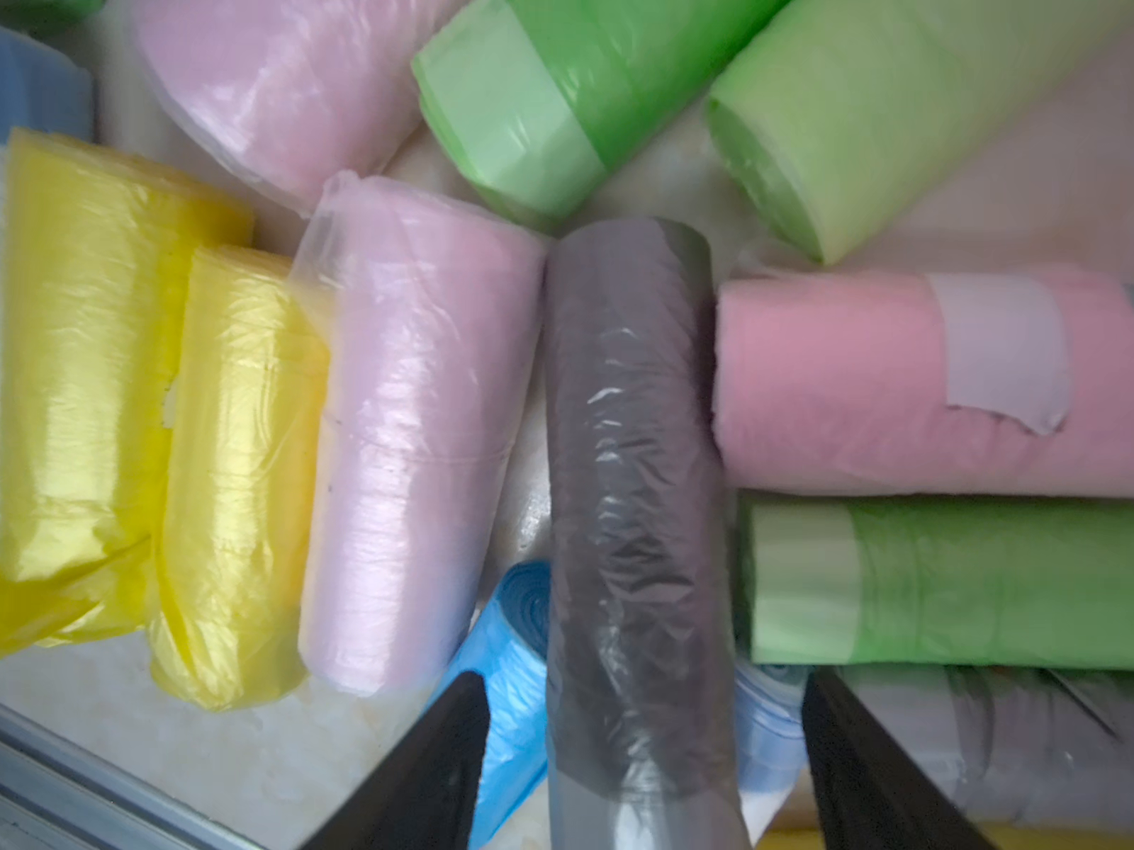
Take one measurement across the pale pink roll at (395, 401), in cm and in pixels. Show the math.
Actual size ~ 13.0 cm
Endpoints: (340, 687), (436, 194)
Size in the image = sqrt((436 - 340)**2 + (687 - 194)**2) = 502 px
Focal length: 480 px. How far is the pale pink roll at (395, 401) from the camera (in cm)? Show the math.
Distance = focal length * actual size / size in the image = 480 * 13.0 / 502 = 12.4 cm
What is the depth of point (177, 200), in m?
0.126
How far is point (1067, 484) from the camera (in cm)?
10.8
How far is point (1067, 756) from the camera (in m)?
0.123
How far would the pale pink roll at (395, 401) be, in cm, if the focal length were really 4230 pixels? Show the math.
Distance = focal length * actual size / size in the image = 4230 * 13.0 / 502 = 109.5 cm
